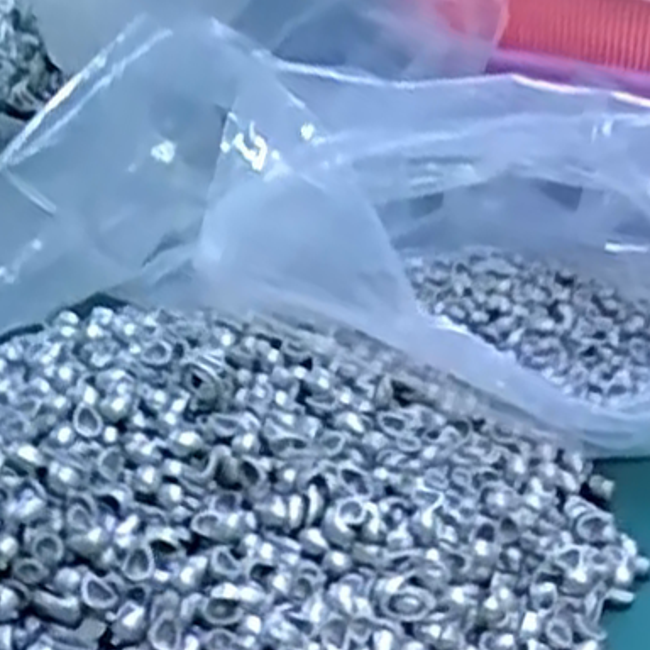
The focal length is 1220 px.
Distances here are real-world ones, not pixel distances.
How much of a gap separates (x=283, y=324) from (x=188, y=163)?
19.9 cm

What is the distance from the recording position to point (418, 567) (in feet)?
1.327

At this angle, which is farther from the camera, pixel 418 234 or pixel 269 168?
pixel 418 234

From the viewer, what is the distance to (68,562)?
38.1 centimetres

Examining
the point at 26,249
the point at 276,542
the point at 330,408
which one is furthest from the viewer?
the point at 26,249

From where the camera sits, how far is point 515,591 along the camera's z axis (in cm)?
41.2

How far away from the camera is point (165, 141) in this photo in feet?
2.139

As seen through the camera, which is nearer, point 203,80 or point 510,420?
point 510,420

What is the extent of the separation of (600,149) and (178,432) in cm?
22.0

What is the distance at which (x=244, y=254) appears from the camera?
489mm

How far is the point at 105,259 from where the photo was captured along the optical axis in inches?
22.21

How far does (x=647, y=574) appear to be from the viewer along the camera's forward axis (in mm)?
436

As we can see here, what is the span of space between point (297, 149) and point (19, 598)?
0.615 feet

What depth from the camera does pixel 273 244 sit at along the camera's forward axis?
19.24 inches

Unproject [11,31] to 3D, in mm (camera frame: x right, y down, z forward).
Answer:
(-210, -196, 829)

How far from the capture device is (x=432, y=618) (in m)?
0.390

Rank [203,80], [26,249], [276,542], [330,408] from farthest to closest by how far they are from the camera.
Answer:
[203,80]
[26,249]
[330,408]
[276,542]

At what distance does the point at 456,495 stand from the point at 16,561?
15.3 centimetres

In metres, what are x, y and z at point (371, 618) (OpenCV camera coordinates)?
(0.015, 0.093, 0.385)

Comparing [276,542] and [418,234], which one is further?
[418,234]

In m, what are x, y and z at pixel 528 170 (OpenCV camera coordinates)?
(0.088, -0.066, 0.529)

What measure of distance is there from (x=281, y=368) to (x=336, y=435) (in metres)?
0.041

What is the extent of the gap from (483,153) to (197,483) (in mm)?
193
